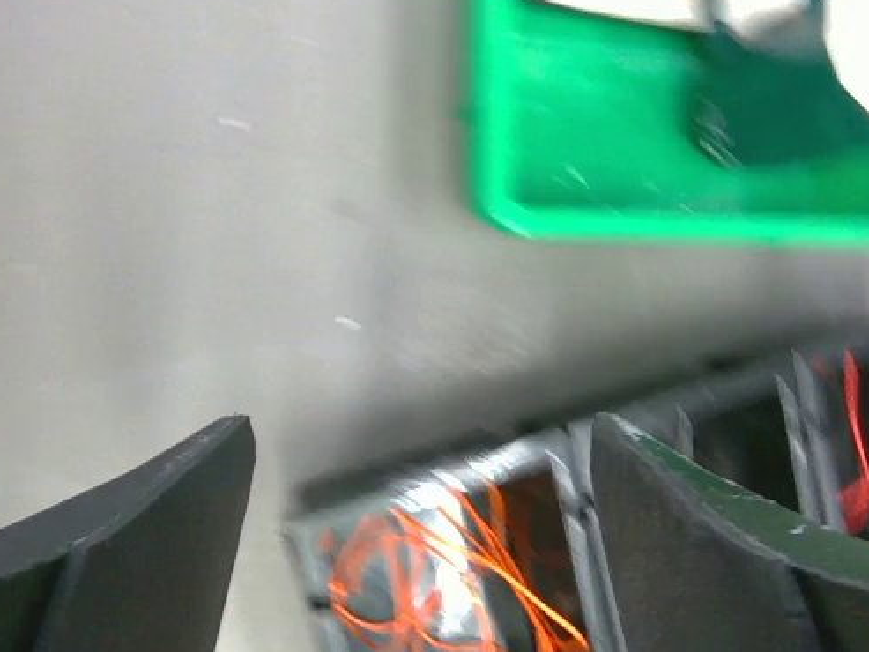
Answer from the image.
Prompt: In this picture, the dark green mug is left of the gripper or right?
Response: right

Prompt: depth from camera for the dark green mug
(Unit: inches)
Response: approx. 12.4 in

